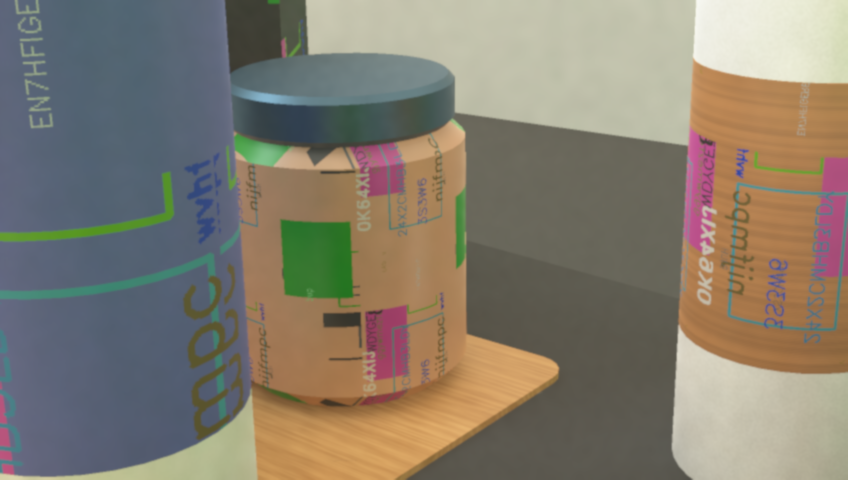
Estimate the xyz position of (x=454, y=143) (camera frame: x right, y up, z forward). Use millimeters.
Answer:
(9, 29, 375)

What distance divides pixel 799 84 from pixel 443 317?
0.139 metres

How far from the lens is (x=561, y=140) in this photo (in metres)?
3.439

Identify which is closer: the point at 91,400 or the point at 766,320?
the point at 91,400

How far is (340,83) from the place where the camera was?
0.368m

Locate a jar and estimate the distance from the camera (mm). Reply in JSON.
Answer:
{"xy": [350, 225], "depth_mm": 358}

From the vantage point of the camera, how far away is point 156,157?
254mm

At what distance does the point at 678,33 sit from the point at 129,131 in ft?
10.412

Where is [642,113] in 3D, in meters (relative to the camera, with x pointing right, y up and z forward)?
(0.606, 0.351, 3.417)

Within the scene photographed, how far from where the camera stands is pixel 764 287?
31.0cm

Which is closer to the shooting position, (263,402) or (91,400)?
(91,400)

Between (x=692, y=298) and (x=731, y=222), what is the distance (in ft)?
0.094

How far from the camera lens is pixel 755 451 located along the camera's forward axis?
325mm

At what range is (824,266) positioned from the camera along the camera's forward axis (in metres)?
0.304

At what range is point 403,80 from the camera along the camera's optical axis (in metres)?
0.370

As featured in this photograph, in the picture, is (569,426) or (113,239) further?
(569,426)

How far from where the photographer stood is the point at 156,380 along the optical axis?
268 mm

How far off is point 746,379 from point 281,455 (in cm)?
13.2
